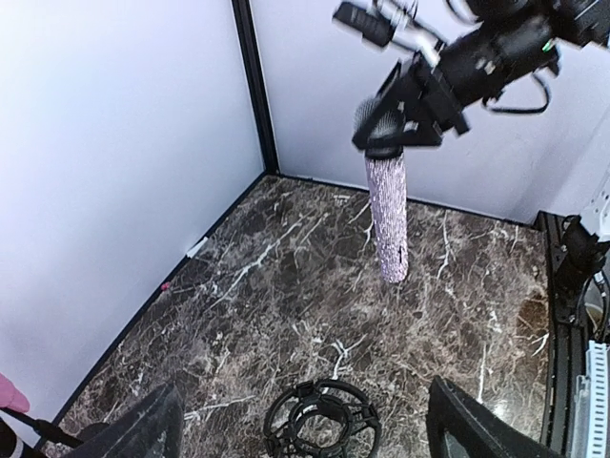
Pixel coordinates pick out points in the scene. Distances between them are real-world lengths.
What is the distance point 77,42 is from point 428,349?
711mm

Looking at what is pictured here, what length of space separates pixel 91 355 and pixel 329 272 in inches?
18.83

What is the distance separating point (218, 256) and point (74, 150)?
355 mm

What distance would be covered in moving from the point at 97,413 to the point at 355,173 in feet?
2.576

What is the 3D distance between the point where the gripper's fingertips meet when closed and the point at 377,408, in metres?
0.376

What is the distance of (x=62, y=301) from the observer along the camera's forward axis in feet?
1.411

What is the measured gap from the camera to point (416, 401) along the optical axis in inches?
15.53

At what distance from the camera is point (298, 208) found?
0.742 metres

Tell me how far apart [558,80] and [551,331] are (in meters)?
0.467

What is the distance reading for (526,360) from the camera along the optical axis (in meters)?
0.397

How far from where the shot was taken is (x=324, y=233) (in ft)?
2.202

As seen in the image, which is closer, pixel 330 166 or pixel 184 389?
pixel 184 389

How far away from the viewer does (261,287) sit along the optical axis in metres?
0.587

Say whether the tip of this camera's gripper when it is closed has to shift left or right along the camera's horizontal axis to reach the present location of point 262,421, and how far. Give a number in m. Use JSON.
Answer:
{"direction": "left", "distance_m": 0.051}

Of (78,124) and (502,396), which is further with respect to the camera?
(78,124)

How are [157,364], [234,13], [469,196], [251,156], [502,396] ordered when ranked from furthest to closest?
[251,156] → [469,196] → [234,13] → [157,364] → [502,396]

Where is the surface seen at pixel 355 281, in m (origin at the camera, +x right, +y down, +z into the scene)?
(0.103, 0.091, 0.570)

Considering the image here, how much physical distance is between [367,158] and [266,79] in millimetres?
565

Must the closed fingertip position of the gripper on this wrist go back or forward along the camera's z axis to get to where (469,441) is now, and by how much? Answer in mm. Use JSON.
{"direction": "back", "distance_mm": 30}

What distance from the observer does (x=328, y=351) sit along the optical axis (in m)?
0.477

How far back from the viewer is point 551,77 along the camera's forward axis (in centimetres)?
44.9

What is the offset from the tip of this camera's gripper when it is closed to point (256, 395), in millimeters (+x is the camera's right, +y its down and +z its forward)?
(-61, 187, 343)

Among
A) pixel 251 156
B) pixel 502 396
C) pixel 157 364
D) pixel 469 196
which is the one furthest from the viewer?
pixel 251 156

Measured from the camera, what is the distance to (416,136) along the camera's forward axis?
0.858ft

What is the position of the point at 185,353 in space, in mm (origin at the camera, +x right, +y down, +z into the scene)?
(-187, 205, 499)

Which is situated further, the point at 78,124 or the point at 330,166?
the point at 330,166

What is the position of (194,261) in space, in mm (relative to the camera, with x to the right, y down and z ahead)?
(-213, 65, 657)
